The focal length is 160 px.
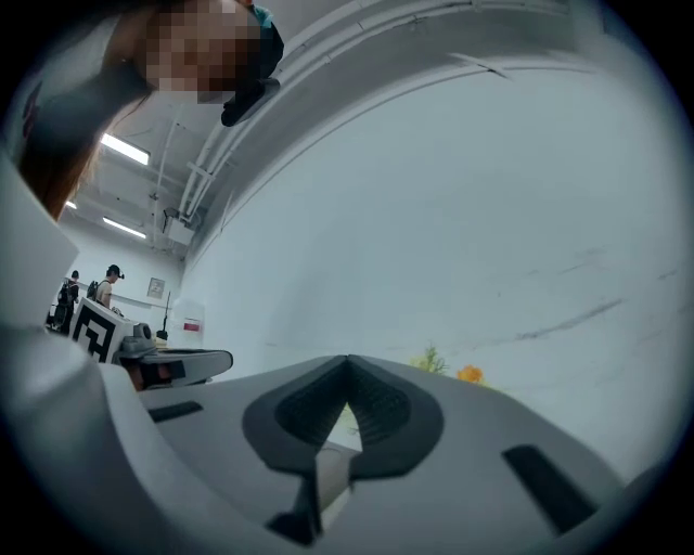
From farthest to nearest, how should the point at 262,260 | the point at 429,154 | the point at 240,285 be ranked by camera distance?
the point at 240,285, the point at 262,260, the point at 429,154

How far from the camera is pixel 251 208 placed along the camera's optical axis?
982mm

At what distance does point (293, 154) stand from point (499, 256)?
3.636 feet

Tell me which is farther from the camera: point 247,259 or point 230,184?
point 230,184

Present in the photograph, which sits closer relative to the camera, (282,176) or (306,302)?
(306,302)

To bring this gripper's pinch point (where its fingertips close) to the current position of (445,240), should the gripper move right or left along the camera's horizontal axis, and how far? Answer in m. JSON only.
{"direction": "right", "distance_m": 0.205}

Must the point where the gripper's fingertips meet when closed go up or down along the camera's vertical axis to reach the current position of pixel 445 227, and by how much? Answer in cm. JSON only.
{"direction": "up", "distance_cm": 15.5}

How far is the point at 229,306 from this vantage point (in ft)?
2.590

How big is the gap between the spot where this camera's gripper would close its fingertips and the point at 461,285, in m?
0.277

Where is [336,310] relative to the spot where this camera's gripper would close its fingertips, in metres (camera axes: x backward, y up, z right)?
(-0.306, -0.039, -0.026)

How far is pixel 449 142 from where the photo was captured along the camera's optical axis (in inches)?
13.52

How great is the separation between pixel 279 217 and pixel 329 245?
0.390m

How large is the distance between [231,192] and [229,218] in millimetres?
643

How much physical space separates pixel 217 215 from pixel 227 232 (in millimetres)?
938

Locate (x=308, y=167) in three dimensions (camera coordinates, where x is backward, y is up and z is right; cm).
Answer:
(-69.5, 51.5, -19.8)

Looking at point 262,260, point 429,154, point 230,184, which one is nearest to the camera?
point 429,154

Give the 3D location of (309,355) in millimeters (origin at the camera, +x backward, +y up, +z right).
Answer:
(-422, -223, -111)

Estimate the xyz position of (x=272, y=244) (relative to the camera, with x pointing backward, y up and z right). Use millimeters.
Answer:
(-673, 132, -336)

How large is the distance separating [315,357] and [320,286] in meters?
0.195

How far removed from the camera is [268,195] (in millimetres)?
866

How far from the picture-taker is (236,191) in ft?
4.732

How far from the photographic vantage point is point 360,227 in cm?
43.8

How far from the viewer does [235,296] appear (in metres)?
0.764

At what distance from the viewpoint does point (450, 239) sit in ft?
0.997

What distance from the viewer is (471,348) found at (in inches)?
9.38

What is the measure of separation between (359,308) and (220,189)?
118.41 inches

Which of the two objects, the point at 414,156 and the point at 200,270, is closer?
the point at 414,156
